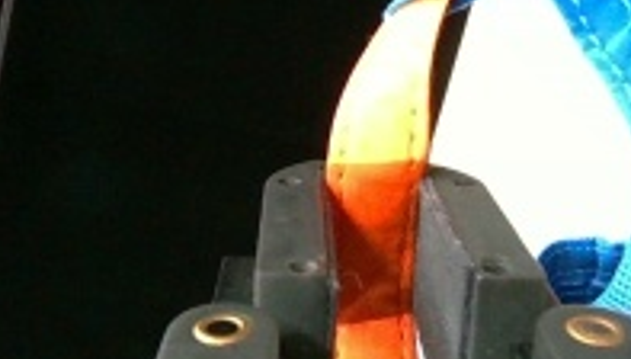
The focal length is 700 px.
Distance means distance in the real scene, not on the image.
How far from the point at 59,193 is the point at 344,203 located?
109.8 cm

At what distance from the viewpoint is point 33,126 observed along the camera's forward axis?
1081mm

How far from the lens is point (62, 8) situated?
105.0 cm

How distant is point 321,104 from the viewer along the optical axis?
1257 mm

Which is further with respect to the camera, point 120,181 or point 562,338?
point 120,181

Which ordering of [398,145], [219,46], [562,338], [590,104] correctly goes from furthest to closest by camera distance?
1. [219,46]
2. [590,104]
3. [398,145]
4. [562,338]

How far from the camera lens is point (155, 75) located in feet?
3.708

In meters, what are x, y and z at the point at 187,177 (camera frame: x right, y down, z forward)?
(-0.220, -0.003, 1.200)

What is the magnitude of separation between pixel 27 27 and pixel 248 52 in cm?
34.8

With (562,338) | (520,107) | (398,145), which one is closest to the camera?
(562,338)

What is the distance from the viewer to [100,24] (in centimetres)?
107.7

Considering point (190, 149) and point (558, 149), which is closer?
point (558, 149)

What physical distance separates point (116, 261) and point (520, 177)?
2.782ft

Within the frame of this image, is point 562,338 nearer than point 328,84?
Yes

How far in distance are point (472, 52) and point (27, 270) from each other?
853 millimetres

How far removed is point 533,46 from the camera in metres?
0.533

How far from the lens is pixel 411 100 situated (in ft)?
0.355

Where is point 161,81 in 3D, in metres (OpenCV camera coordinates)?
(-0.251, -0.160, 1.138)

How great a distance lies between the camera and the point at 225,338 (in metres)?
0.070

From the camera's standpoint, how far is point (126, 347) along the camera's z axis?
1.249 m

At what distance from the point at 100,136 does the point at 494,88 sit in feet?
2.447

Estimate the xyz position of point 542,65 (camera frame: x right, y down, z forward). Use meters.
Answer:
(0.169, -0.085, 0.519)

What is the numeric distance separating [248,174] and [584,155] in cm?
83.1
